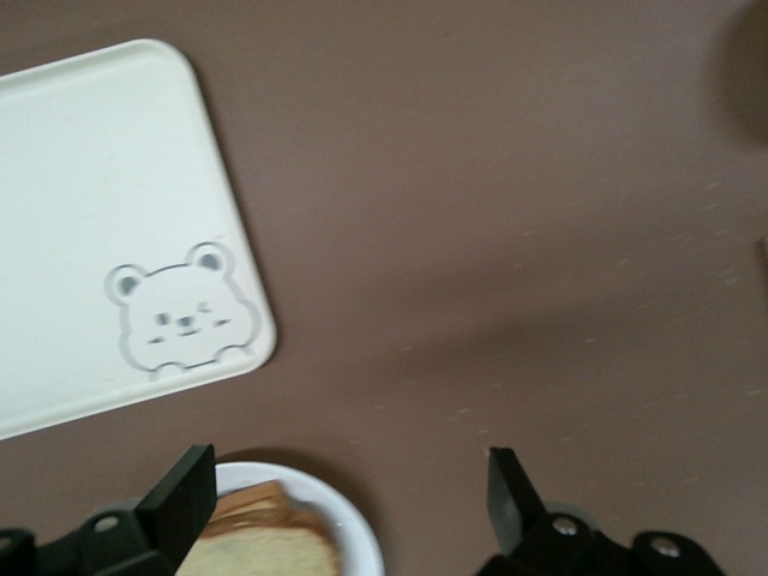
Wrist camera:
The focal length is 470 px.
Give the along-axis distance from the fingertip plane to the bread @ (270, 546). 7.0 inches
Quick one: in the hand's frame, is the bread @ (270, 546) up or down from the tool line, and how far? down: 6.4 inches
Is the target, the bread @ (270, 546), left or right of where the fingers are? left
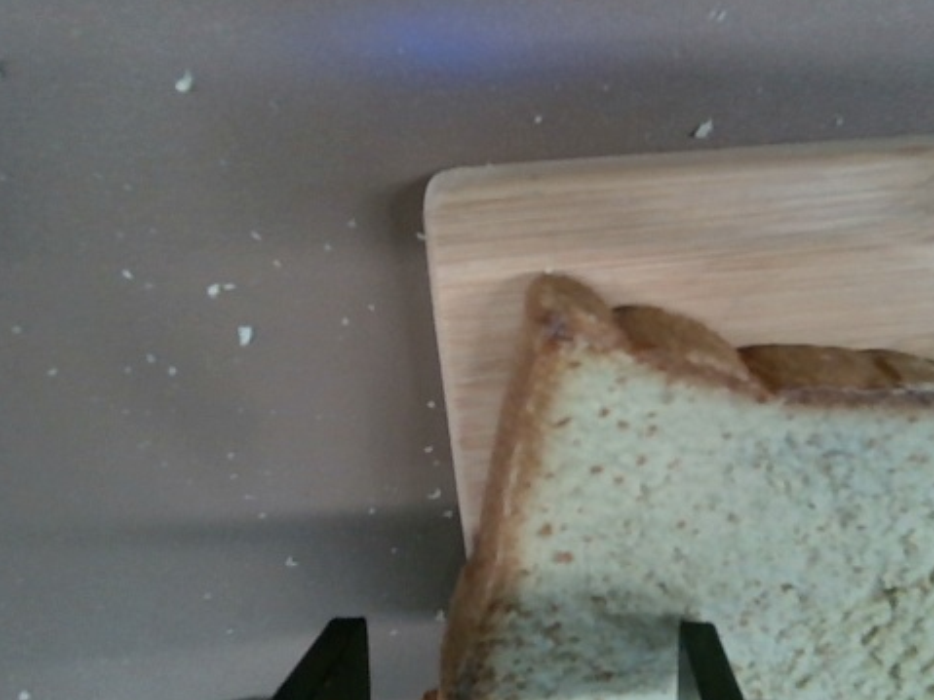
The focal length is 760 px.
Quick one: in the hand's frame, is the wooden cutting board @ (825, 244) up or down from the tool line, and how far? up: 3.4 inches
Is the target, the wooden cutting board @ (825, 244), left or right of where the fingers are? right
